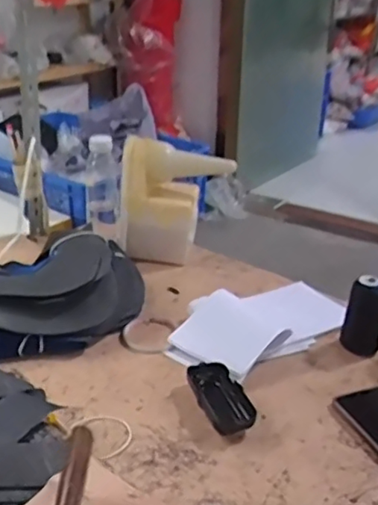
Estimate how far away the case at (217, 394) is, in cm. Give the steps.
Opposite edges: (200, 362), (242, 431)
Actual size ≈ 9.6 cm
Size in the image = √((242 - 200)² + (431 - 362)²) = 81 px
Focal length ≈ 590 px
Distance from the camera = focal length × actual size / size in the image = 590 × 9.6 / 81 = 69.9 cm
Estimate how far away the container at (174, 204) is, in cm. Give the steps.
Opposite edges: (168, 143), (137, 259)
Actual size ≈ 20.9 cm
Size in the image = √((168 - 137)² + (259 - 143)²) = 120 px
Distance from the camera = focal length × actual size / size in the image = 590 × 20.9 / 120 = 102.8 cm
